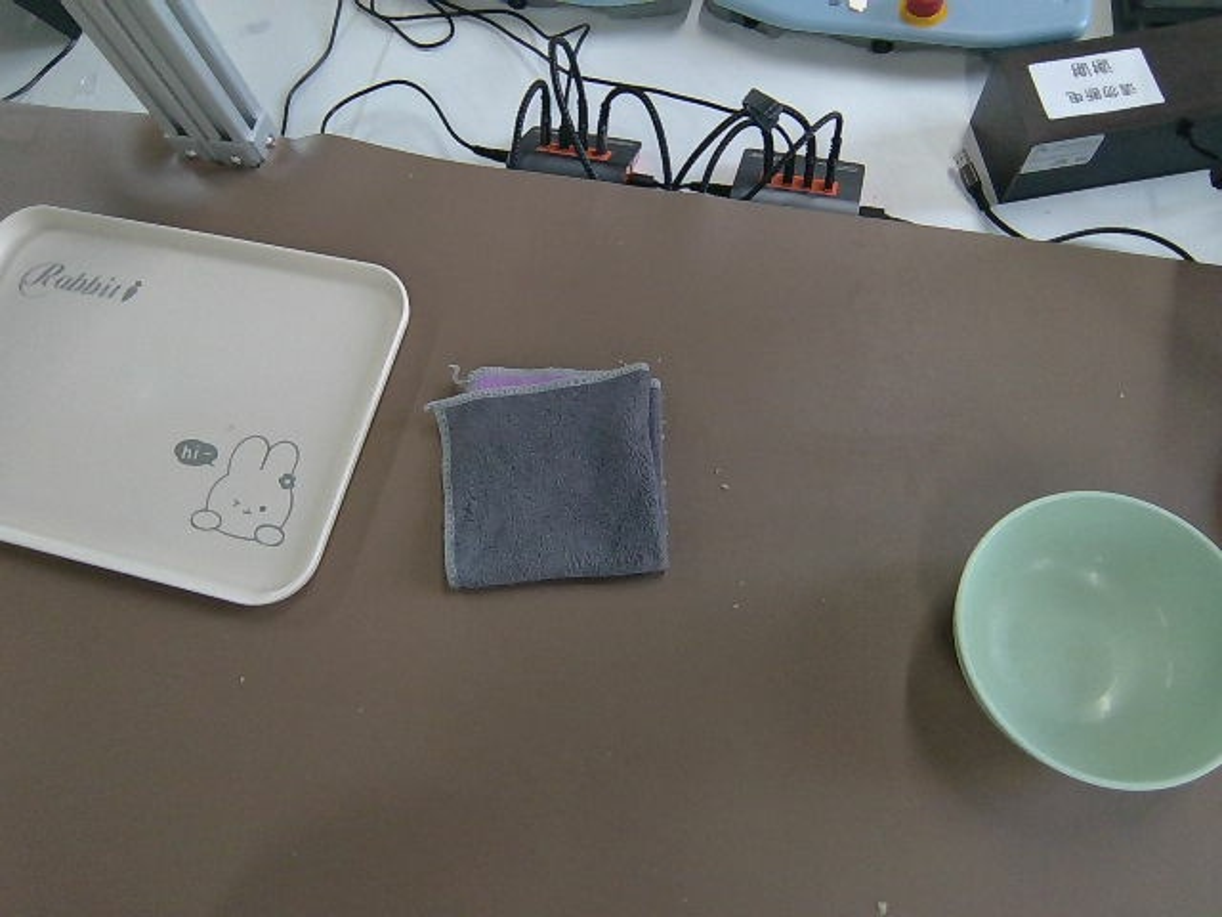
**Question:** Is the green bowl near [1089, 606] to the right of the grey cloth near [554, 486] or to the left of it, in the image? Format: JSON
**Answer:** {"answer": "right"}

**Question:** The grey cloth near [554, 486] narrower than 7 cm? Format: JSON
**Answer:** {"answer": false}

